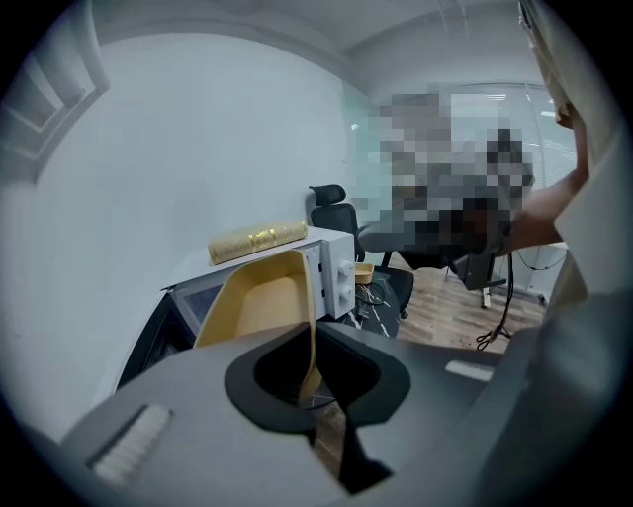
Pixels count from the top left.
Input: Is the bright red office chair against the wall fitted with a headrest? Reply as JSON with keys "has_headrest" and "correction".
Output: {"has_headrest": true, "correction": "The office chair is black, not bright red."}
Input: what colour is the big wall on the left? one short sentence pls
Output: The wall on the left is white.
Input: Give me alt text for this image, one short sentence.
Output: Fisheye view of a gripper at a tray beside a boxy appliance in an office, with a pixelated area at upper right.
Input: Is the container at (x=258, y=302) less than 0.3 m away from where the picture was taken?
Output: yes
